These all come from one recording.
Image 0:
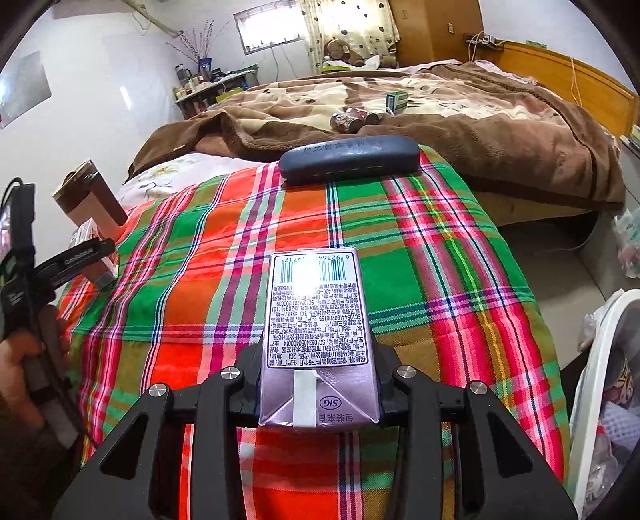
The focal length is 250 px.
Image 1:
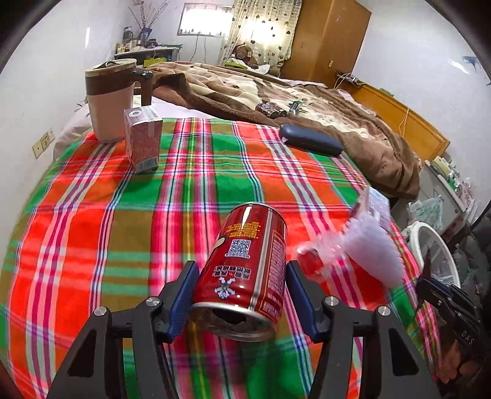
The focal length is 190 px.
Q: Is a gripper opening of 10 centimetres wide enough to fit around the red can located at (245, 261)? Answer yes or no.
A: yes
